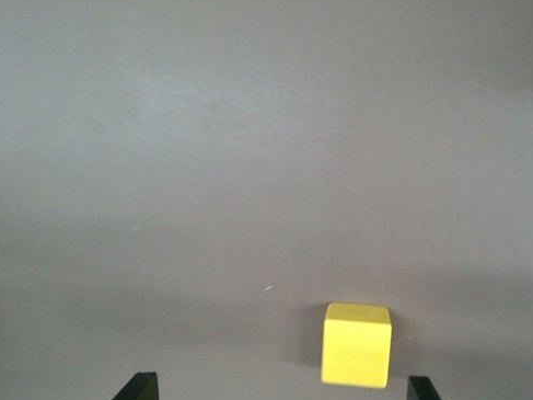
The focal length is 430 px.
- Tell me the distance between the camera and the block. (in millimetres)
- 315 millimeters
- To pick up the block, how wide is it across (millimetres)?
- 51 millimeters
